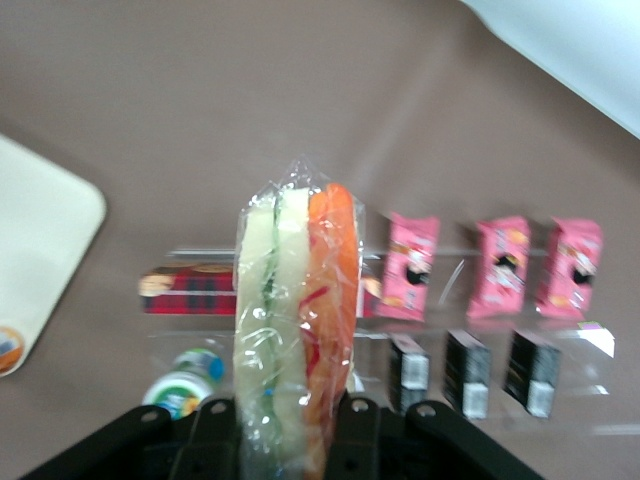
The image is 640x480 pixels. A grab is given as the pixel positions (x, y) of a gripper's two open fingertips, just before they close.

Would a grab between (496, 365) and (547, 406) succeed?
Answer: Yes

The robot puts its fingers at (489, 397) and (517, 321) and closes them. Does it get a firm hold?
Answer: No

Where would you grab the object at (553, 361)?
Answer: [[516, 410], [539, 330]]

